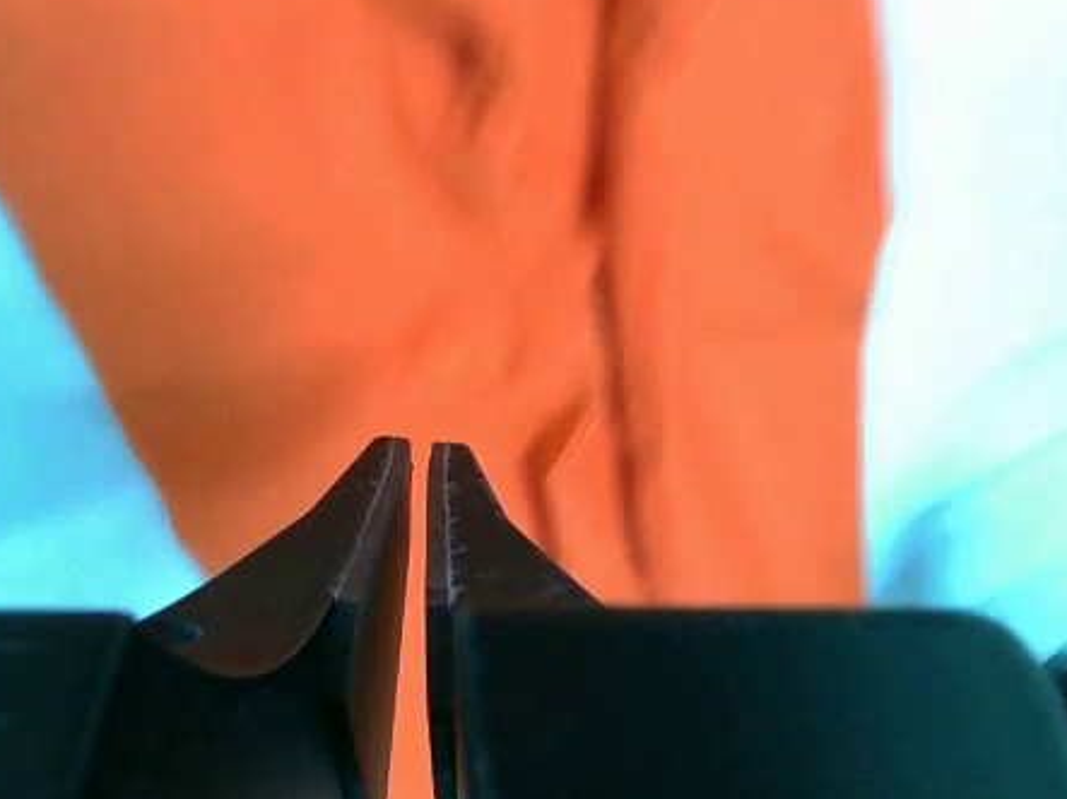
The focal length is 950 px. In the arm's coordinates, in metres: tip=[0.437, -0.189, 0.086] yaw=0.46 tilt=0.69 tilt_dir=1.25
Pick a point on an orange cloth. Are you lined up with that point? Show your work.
Orange cloth: pixel (497, 131)
Spot straight below the gripper: (267, 319)
Offset right in the image ≈ 0.058 m
Offset up in the image ≈ 0.035 m
Image right, in the arm's axes = (cos(yaw), sin(yaw)) = (cos(0.46), sin(0.46)) = (0.896, 0.444)
Image up, in the arm's axes = (-sin(yaw), cos(yaw)) = (-0.444, 0.896)
Move = offset right × image right + offset up × image up = 0.058 × (0.896, 0.444) + 0.035 × (-0.444, 0.896) = (0.036, 0.057) m
Target = tip + move = (0.437, -0.189) + (0.036, 0.057) = (0.473, -0.132) m
Distance to move = √(0.036² + 0.057²) = 0.067 m
Lined up (within 0.02 m)? 0.067 ≥ 0.02, so no
